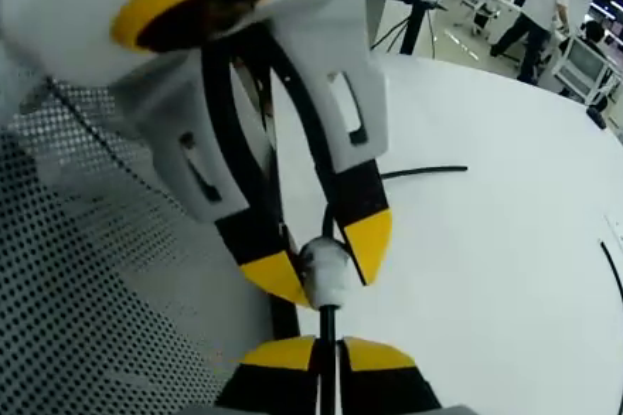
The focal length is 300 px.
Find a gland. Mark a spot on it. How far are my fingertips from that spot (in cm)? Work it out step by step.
Where the fingertips would meet: at (343, 344), depth: about 12.5 cm
Gland: at (326, 272), depth: about 11.1 cm
Forward = object depth - fingertip depth = 11.1 - 12.5 = -1.4 cm
Right of the fingertips: about -0.7 cm
Down from the fingertips: about -3.7 cm
Total distance = sqrt(forward^2 + right^2 + down^2) = sqrt((-1.4)^2 + (-0.7)^2 + (-3.7)^2) = 4.0 cm
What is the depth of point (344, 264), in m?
0.117
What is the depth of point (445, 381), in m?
0.202
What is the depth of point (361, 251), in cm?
11.9
